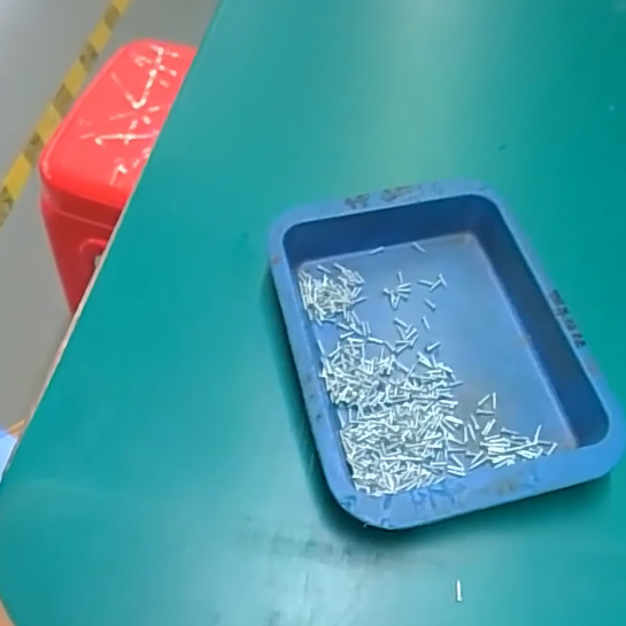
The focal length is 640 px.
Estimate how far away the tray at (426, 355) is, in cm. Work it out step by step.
Edge pixels: (406, 185), (488, 507)
True span ≈ 14.5 cm
Span in the image = √((488 - 406)² + (507 - 185)²) = 332 px
Distance = focal length × true span / span in the image = 640 × 14.5 / 332 = 28.0 cm
